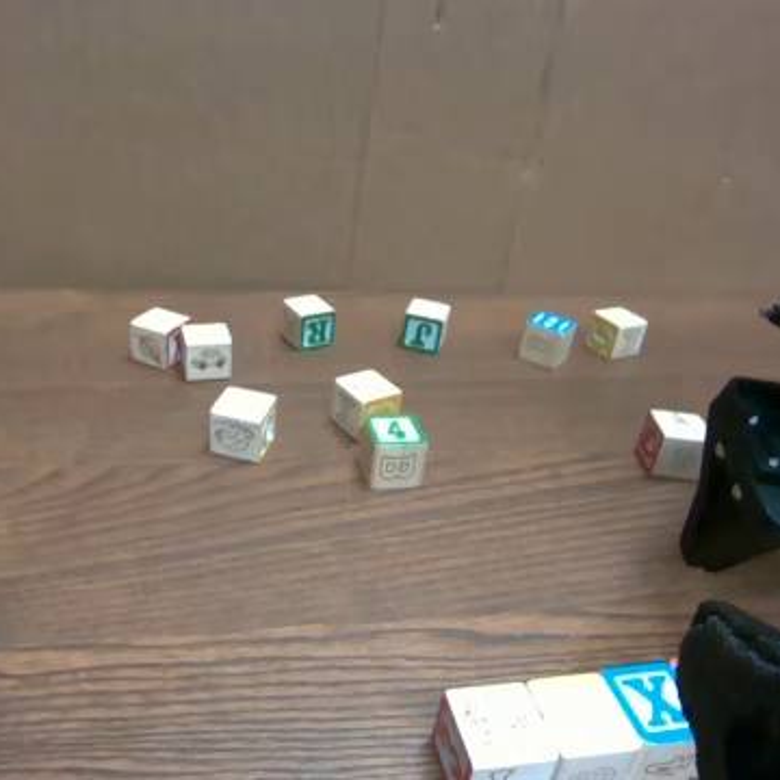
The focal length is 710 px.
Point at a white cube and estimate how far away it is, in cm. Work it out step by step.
Pixel: (490, 737)
Edges: (434, 731), (547, 731)
Size in pixels = 547 - 434 = 113 px
Real size ≈ 3.9 cm
Depth = focal length × real size / size in pixels = 710 × 3.9 / 113 = 24.5 cm
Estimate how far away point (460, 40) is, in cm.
55.0
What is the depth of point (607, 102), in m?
0.590
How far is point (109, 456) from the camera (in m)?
0.401
